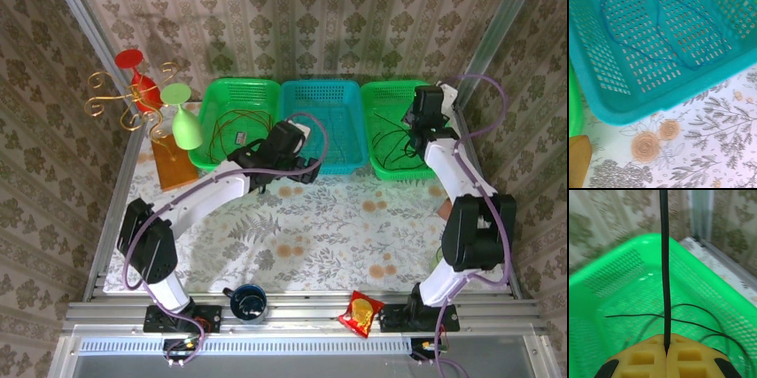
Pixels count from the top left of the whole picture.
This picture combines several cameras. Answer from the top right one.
* **the blue basket at (676, 96) offset from the fingertips along pointing direction:** 84 millimetres
